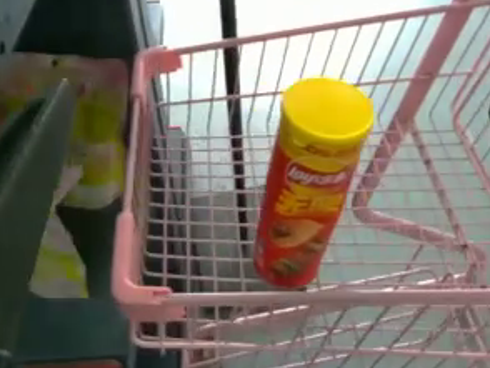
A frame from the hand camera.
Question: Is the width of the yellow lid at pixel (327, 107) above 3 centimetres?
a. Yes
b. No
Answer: a

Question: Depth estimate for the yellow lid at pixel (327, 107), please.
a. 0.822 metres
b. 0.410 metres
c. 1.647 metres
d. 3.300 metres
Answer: b

